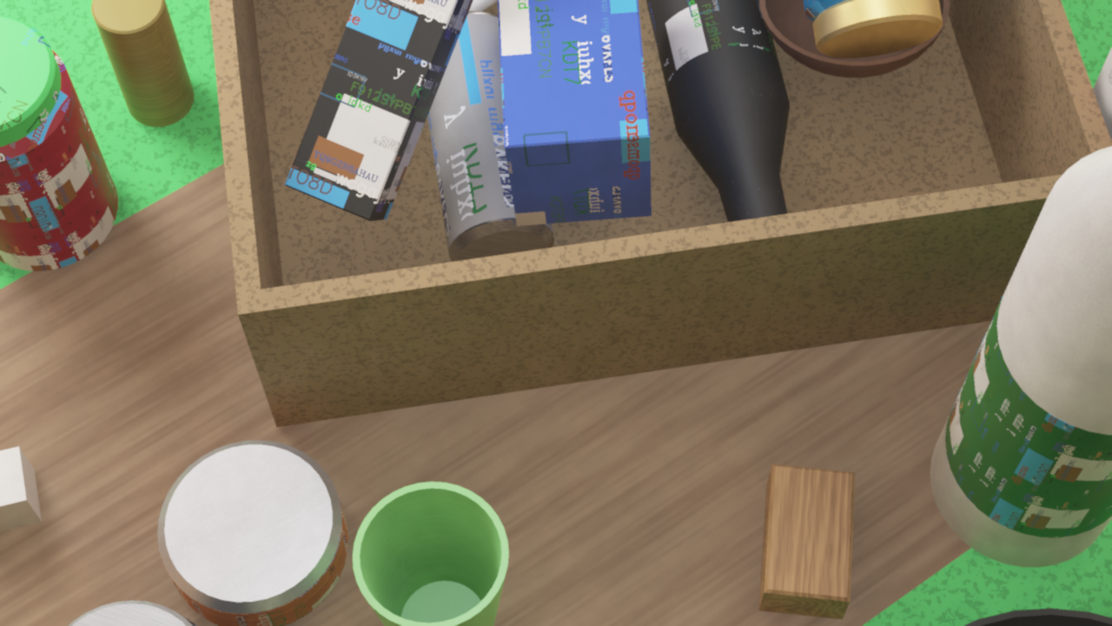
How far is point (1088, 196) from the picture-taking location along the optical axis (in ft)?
2.17

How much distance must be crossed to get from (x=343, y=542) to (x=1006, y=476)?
0.991ft

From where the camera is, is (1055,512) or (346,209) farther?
(346,209)

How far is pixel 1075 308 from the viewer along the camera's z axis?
665 mm

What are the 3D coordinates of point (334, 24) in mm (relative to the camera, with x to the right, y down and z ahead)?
(-122, -159, 1006)

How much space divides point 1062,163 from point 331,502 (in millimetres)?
380

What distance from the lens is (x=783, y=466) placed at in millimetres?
857

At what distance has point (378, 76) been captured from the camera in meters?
0.85

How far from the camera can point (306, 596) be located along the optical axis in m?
0.83

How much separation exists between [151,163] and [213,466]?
0.20 m

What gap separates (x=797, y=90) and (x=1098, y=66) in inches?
6.55

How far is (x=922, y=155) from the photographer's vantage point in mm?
965

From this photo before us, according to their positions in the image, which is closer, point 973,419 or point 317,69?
point 973,419

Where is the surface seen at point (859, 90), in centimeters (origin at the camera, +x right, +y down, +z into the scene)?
(16.4, -12.0, 98.5)

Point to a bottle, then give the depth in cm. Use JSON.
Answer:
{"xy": [726, 97], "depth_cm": 91.4}

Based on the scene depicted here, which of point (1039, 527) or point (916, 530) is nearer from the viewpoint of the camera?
point (1039, 527)

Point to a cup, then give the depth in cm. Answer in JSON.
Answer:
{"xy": [432, 557], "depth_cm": 83.5}

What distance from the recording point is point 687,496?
880mm

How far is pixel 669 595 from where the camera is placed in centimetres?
85.7
